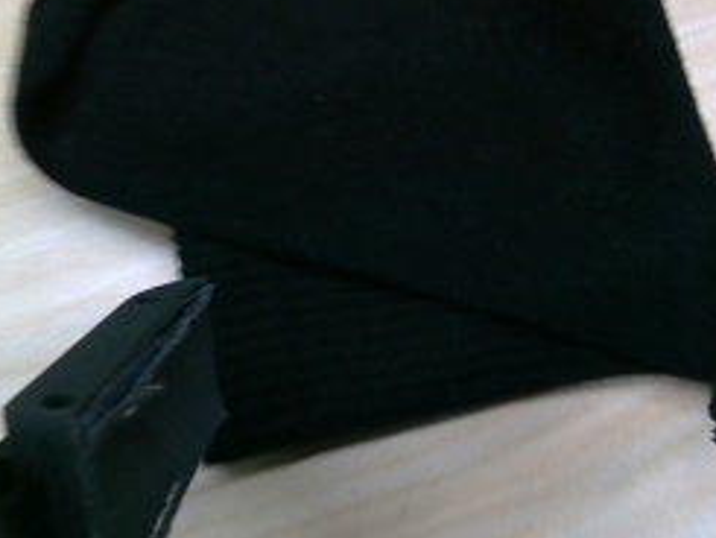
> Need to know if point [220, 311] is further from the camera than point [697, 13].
No
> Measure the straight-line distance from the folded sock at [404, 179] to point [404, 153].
Approximately 0.6 cm
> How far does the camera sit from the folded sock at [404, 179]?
Approximately 12.8 cm
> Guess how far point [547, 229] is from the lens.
Approximately 12.6 cm
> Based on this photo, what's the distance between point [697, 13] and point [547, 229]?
Approximately 7.1 cm
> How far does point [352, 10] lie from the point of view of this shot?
Approximately 14.0 cm
